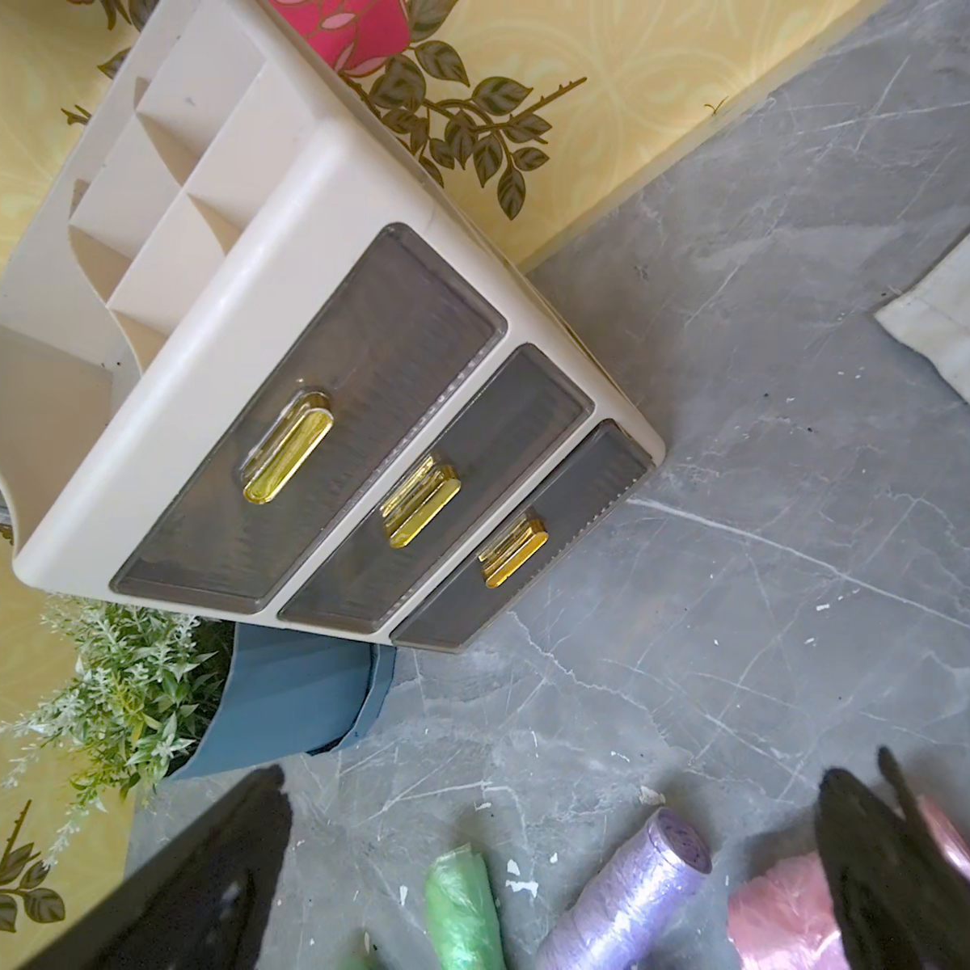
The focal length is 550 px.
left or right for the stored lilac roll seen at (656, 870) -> right
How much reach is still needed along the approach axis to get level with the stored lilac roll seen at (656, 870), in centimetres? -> 9.1
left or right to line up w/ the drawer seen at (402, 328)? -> left
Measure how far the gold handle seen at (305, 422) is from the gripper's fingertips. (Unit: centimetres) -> 15.5
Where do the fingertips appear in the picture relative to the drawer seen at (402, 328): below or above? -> below
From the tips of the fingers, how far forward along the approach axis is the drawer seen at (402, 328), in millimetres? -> 133
